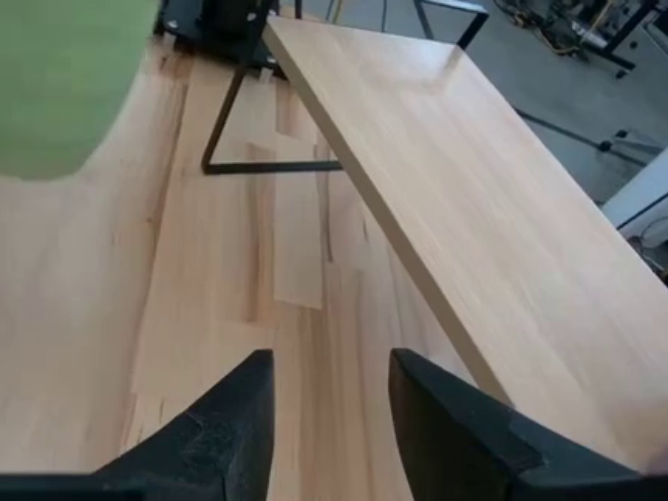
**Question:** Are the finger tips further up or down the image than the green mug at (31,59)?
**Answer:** Down.

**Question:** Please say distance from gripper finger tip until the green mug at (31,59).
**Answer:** 16.4 cm.

